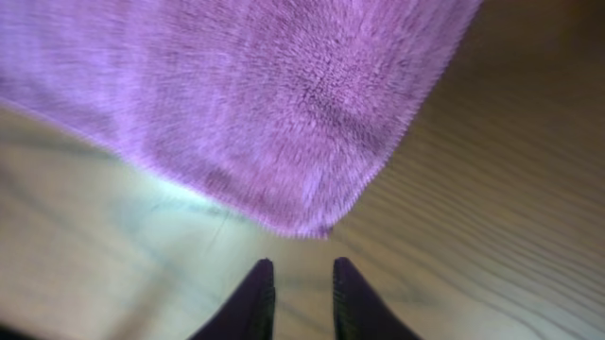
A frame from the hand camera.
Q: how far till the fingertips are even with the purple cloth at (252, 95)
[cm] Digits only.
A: 7.5
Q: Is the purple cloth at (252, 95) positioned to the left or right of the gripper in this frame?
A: left
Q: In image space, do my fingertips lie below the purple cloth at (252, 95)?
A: yes
